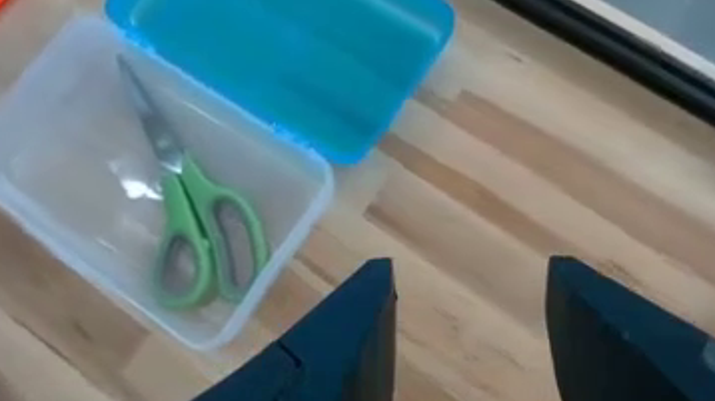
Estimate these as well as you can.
[INFO] the surface at (x=584, y=20) camera range: 43.3 centimetres
[INFO] the surface at (x=666, y=196) camera range: 40.9 centimetres
[INFO] the surface at (x=478, y=174) camera range: 42.6 centimetres
[INFO] the surface at (x=320, y=198) camera range: 38.7 centimetres
[INFO] the surface at (x=32, y=152) camera range: 45.6 centimetres
